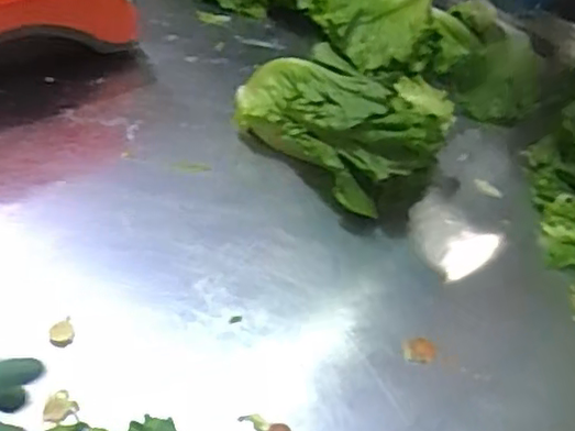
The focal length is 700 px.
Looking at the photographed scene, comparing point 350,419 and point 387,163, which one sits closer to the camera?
point 350,419

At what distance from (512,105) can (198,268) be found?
1.435 ft

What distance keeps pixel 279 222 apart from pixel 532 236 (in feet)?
0.808

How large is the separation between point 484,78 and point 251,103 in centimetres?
31.4

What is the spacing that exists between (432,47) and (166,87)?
0.326 m

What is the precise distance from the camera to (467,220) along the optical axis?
67.8 cm

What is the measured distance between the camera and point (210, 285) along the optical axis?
0.581m

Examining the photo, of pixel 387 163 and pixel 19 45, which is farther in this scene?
pixel 19 45

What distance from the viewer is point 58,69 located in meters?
0.775

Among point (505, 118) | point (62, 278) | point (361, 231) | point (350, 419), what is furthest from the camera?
point (505, 118)

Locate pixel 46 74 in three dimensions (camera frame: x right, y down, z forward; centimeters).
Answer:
(-26.4, -15.5, 77.3)

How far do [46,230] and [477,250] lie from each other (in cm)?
38.9

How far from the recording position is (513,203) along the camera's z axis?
0.697m

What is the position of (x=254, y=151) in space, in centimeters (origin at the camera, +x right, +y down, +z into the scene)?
(-3.4, -6.7, 72.5)

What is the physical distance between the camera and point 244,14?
0.935 metres

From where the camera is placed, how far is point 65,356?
52.3 cm

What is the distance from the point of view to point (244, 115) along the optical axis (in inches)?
27.89

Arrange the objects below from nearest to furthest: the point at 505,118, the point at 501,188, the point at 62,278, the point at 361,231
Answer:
1. the point at 62,278
2. the point at 361,231
3. the point at 501,188
4. the point at 505,118

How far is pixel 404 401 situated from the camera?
519mm

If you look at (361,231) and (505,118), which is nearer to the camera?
(361,231)

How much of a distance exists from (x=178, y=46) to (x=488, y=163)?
0.398 m

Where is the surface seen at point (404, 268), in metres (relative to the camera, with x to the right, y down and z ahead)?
(0.103, 0.047, 0.616)

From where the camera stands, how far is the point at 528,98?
0.814m
